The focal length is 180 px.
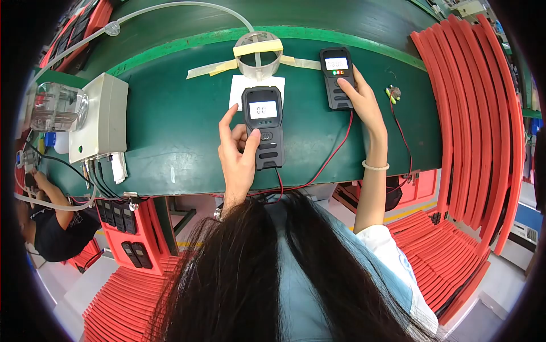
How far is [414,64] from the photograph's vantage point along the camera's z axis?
1.051 ft

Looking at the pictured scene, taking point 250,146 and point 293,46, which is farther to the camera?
point 293,46

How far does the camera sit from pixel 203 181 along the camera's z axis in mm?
307

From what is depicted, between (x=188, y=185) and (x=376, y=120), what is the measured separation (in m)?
0.368

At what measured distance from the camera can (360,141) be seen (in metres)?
0.342

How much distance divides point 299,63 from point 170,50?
0.284 metres

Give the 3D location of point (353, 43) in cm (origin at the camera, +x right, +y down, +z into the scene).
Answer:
(16.8, -29.2, 30.1)

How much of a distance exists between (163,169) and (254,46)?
0.286 metres

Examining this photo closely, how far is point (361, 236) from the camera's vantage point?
314 millimetres

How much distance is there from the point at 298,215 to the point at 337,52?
1.255ft

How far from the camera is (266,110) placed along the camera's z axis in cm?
26.4

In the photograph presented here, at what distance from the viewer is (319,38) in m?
0.290

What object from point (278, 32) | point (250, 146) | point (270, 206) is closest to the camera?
point (250, 146)

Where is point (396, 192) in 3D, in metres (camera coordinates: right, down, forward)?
(0.478, 0.091, 0.604)

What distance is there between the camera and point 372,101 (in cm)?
26.2

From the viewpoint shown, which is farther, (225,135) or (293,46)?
(293,46)

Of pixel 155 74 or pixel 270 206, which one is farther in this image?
pixel 270 206

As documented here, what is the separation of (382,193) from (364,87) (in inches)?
8.15

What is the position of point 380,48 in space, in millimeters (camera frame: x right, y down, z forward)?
(253, -307, 310)

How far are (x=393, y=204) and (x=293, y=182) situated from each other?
537mm

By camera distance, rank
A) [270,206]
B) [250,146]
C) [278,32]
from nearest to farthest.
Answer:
1. [250,146]
2. [278,32]
3. [270,206]

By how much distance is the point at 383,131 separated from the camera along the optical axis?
27.1 centimetres

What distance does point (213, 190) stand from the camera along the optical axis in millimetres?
309
